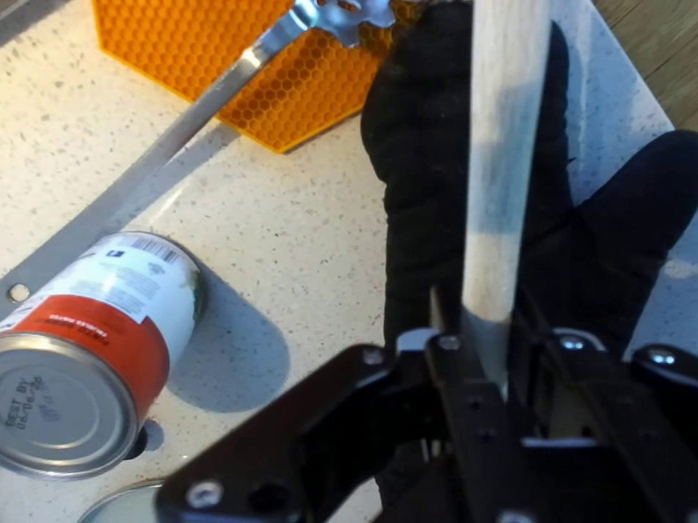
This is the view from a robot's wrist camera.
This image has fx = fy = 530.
Where in the image can you see an orange mat? Answer: column 171, row 43
